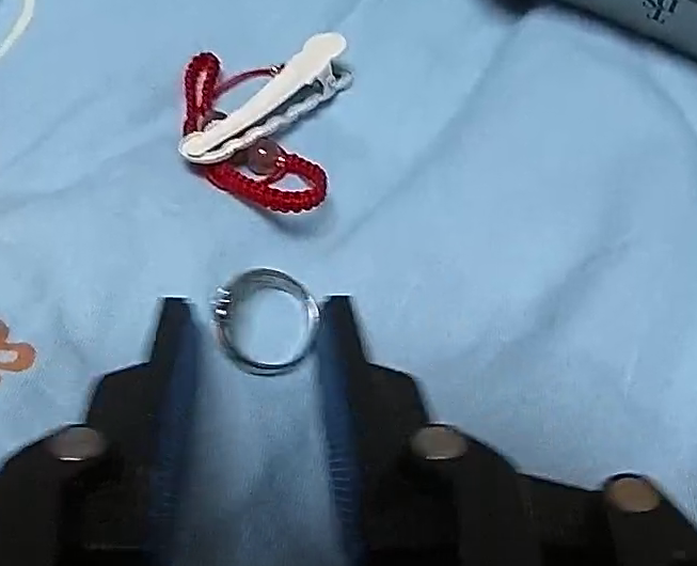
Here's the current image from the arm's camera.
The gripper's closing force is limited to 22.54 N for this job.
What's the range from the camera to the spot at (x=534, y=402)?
about 4.2 inches
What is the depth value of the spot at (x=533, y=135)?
about 5.9 inches
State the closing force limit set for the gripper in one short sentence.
The gripper's closing force is limited to 22.54 N.
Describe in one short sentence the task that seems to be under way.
The gripper seems to be picking up or placing a silver ring on a cloth.
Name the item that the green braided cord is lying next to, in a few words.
The cord is red, beside a white clip.
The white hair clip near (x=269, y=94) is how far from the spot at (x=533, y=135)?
about 2.5 inches
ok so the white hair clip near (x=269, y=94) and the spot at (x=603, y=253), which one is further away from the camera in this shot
the white hair clip near (x=269, y=94)
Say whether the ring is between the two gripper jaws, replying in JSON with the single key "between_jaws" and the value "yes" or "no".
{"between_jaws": "yes"}
